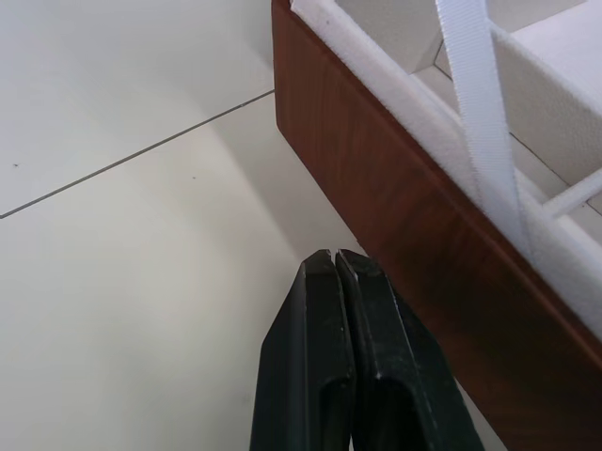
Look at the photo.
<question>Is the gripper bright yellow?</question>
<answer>No, it's black</answer>
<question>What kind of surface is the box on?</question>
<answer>A smooth, pale surface with a dark seam</answer>
<question>the depth at the white ribbon strap seen at (475, 103)? I need it in centimeters.</question>
<answer>approximately 6.0 cm</answer>
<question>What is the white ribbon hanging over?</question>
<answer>The padded edge of the box</answer>
<question>How much more remote from the camera is the spot at pixel (229, 98) than the spot at pixel (495, 248)? I need it in centimeters.</question>
<answer>approximately 9.7 cm</answer>
